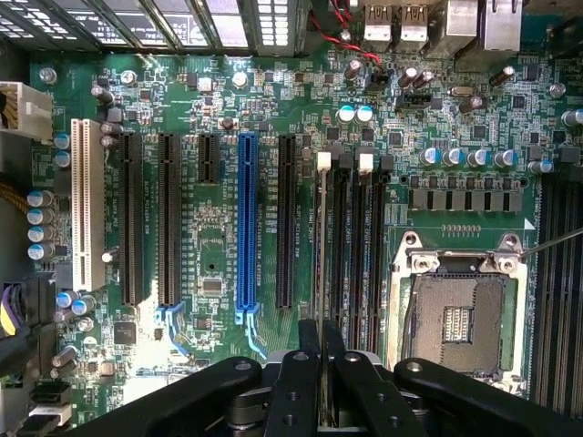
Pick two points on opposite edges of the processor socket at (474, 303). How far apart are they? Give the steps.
Real span: about 7.7 cm
Opposite edges: (389, 298), (525, 306)
Span in pixels = sqrt((525 - 389)^2 + (306 - 298)^2) = 136 px
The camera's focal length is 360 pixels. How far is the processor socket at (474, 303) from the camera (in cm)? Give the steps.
Depth = focal length * real span / span in pixels = 360 * 7.7 / 136 = 20.4 cm
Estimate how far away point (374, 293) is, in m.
0.193
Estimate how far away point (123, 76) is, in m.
0.185
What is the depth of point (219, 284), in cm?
19.4
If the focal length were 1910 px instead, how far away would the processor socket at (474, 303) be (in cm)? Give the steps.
Depth = focal length * real span / span in pixels = 1910 * 7.7 / 136 = 108.1 cm
